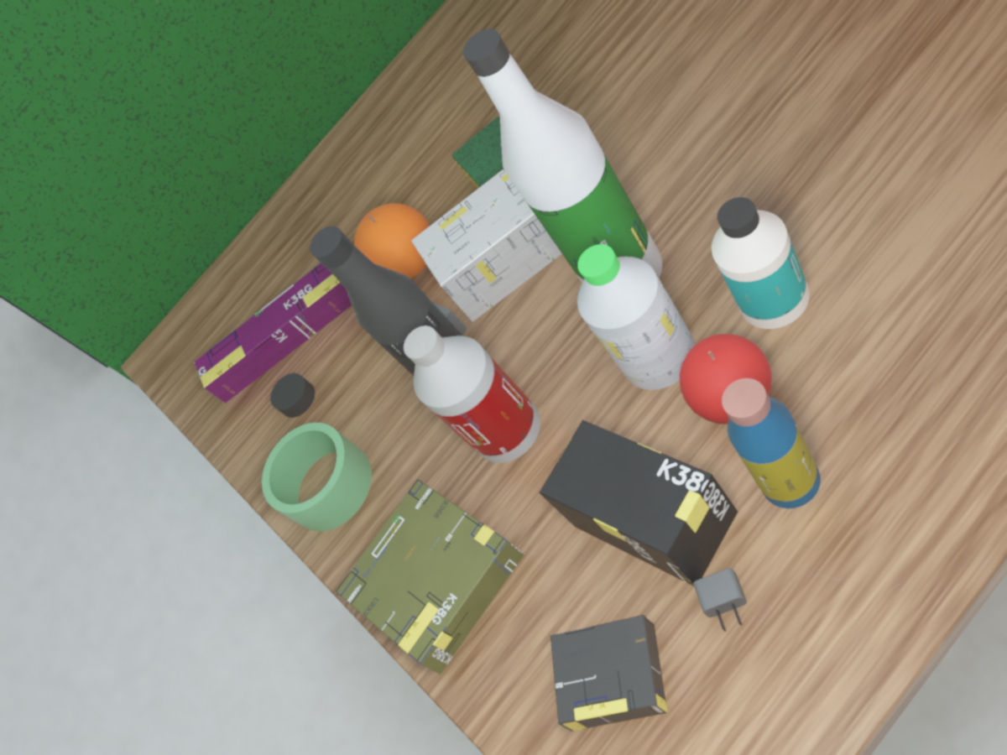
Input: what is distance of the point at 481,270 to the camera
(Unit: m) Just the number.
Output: 1.003
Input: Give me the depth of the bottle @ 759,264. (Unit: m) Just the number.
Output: 0.820
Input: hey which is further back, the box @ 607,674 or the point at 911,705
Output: point at 911,705
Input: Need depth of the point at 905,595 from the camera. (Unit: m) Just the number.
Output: 0.743
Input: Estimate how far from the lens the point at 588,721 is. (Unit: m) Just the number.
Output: 0.782
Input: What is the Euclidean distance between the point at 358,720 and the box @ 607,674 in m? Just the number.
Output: 0.928
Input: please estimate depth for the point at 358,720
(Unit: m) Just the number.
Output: 1.607
